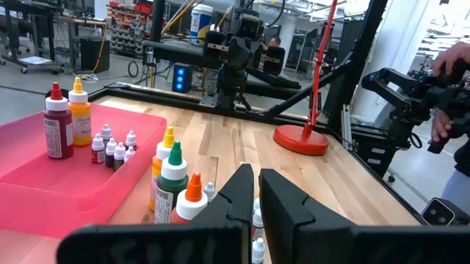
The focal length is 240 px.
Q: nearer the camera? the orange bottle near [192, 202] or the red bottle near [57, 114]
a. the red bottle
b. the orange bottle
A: b
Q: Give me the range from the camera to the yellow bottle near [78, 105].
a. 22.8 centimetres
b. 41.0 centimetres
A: b
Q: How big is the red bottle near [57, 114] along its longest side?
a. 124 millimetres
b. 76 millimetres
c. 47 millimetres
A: a
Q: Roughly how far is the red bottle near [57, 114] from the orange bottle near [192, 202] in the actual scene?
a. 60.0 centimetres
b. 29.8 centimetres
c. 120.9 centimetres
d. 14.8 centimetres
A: b
